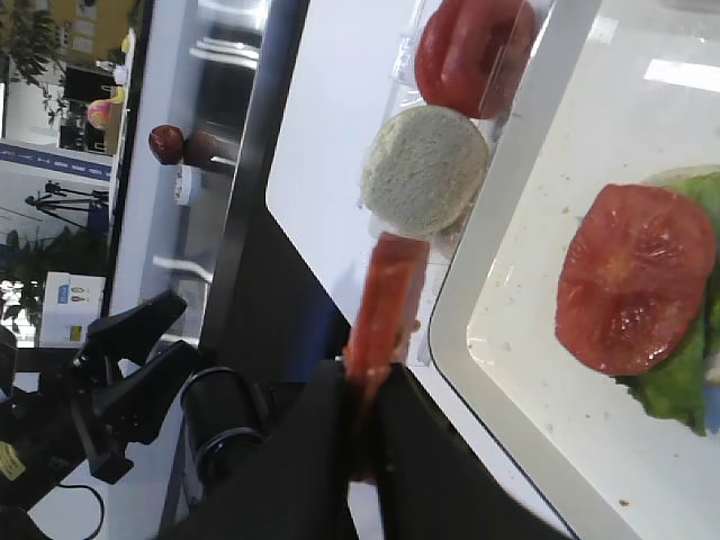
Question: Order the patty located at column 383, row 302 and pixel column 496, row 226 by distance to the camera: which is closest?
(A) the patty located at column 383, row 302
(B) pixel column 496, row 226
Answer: (A)

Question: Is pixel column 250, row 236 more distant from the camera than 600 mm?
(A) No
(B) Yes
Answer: (B)

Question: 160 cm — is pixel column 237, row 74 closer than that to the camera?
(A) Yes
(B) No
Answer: (A)

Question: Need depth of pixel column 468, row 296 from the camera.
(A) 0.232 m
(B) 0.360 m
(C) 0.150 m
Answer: (B)

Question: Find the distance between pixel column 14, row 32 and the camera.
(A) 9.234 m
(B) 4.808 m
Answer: (B)

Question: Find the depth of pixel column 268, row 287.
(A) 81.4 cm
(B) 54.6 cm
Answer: (A)

